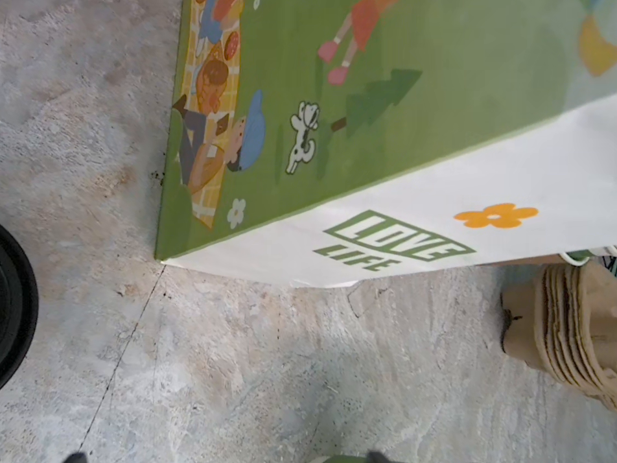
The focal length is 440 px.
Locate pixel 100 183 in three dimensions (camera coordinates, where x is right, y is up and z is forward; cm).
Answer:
(-12.0, 2.6, 23.1)

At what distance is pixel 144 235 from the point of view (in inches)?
9.61

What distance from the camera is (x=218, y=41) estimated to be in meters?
0.24

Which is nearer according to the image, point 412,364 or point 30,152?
point 30,152

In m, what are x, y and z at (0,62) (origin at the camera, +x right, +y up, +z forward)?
(-0.165, 0.085, 0.205)

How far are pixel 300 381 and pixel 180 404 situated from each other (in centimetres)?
8.9

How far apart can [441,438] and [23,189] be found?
1.180 ft

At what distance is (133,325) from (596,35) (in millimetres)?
220

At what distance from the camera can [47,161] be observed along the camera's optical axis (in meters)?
0.21

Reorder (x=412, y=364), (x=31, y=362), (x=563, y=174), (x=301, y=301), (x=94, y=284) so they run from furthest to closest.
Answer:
1. (x=412, y=364)
2. (x=301, y=301)
3. (x=94, y=284)
4. (x=31, y=362)
5. (x=563, y=174)

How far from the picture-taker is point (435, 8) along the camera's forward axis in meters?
0.13

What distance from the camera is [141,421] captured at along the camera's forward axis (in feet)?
0.74

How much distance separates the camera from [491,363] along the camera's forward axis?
1.506ft

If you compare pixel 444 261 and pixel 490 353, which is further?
pixel 490 353

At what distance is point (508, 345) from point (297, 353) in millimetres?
260

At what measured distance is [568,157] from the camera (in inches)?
4.87

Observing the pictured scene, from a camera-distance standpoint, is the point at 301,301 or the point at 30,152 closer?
the point at 30,152

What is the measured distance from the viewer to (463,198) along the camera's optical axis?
153 mm

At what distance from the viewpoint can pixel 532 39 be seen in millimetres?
112

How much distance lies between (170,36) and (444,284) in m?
0.31

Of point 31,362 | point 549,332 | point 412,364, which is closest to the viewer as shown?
point 31,362

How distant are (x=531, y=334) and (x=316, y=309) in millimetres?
233

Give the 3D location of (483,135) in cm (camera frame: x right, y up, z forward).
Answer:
(4.1, 2.2, 11.7)
